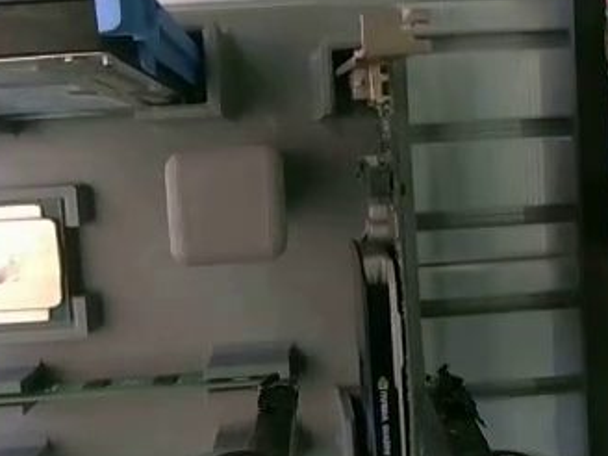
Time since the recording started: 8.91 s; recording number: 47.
- The square processor at (6,264) from the point at (126,271), distance?
- 0.049 m
- Depth to the square processor at (6,264), please.
- 0.309 m
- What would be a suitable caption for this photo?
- Dark gripper fingers hover over computer parts set out in grey holders.
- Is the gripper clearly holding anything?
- No, its two dark fingers are apart and don't appear to be gripping anything.
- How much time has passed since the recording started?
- 8.91 s have passed since the recording started.
- distance camera the gpu at (382,366)
- 0.253 m
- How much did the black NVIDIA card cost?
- The photo can't tell us what the card cost.
